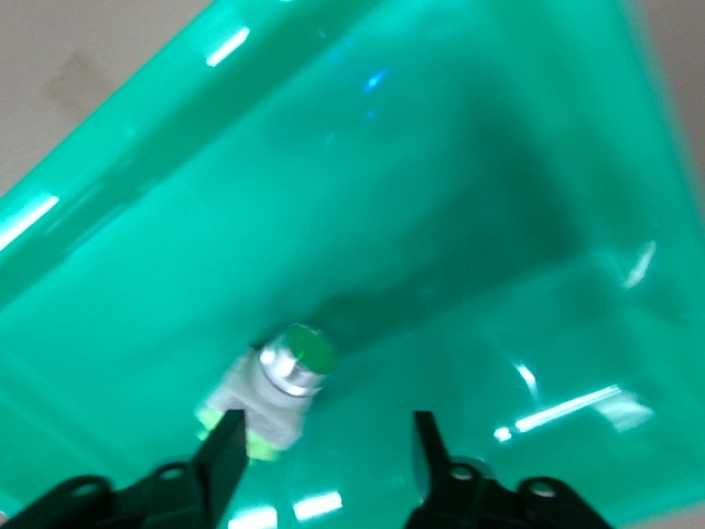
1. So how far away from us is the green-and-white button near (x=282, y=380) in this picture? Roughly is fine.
About 0.18 m
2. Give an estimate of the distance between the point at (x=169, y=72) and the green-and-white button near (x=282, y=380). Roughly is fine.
About 0.12 m
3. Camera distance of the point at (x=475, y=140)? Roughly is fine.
About 0.15 m
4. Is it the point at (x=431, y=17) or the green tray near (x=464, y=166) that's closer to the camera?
The point at (x=431, y=17)
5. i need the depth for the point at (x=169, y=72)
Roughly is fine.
About 0.14 m
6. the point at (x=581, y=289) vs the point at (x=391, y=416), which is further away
The point at (x=391, y=416)
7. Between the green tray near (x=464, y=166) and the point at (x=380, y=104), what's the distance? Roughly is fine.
About 0.04 m
